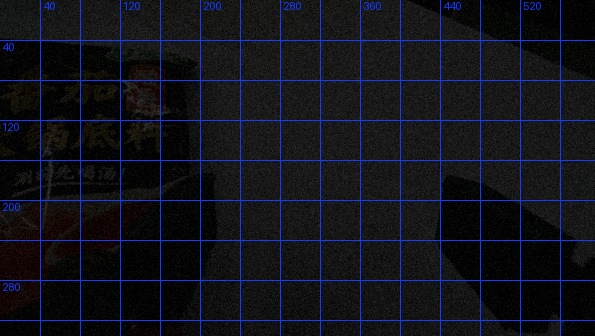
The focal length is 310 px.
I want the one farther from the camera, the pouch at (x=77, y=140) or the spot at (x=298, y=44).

The spot at (x=298, y=44), it's more distant.

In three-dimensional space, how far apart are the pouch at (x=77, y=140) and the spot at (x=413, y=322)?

Somewhere around 16.7 cm.

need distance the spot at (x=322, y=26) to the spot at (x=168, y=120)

Looks like 20.9 cm.

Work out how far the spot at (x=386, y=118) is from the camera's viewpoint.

Around 22.4 cm.

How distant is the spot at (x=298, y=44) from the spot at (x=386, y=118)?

Around 10.9 cm.

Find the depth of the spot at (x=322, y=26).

Looks like 30.0 cm.

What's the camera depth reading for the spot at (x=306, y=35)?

The spot at (x=306, y=35) sits about 28.3 cm away.

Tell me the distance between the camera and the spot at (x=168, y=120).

That's 15.1 cm.

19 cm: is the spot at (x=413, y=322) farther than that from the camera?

no

